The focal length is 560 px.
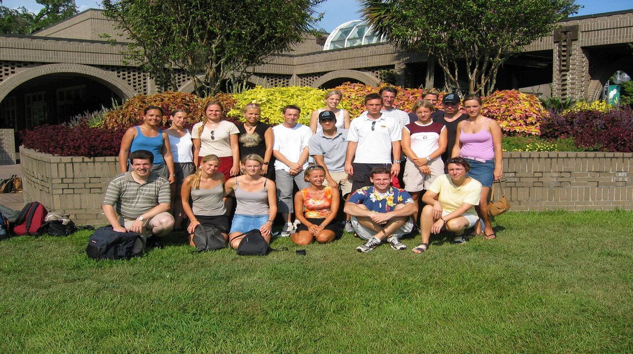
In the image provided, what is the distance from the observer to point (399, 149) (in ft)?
20.4

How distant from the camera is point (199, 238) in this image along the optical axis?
5.61m

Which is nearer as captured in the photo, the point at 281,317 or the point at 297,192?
the point at 281,317

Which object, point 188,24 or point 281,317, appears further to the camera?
point 188,24

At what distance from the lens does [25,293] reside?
14.0ft

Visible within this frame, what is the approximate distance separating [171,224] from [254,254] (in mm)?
949

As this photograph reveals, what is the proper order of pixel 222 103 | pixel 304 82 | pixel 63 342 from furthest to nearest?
pixel 304 82
pixel 222 103
pixel 63 342

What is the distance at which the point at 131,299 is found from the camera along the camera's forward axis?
4.08m

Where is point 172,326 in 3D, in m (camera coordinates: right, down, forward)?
(-0.93, 0.96, 3.62)

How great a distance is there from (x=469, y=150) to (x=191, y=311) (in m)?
3.60

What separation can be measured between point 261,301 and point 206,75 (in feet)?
31.5

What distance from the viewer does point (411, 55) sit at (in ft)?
65.7

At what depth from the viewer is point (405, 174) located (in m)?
6.38

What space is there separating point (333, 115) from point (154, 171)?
2058 millimetres

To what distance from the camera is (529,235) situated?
20.4 feet

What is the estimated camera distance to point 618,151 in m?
8.31

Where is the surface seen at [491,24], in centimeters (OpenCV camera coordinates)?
(480, -420, 1542)

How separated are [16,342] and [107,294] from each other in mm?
852

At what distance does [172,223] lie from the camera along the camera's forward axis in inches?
224

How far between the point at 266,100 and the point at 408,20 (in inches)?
376

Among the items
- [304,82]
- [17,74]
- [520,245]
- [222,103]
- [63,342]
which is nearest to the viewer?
[63,342]

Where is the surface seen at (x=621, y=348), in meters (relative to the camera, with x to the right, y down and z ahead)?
(1.76, 0.99, 3.25)
